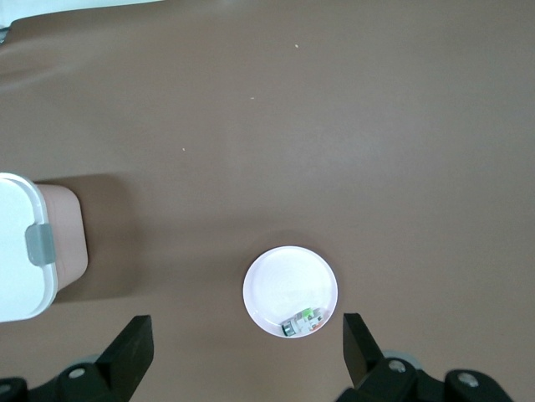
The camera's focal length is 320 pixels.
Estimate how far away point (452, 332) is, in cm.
63.2
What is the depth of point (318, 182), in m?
0.627
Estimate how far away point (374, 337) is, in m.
0.642
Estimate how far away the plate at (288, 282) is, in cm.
62.3
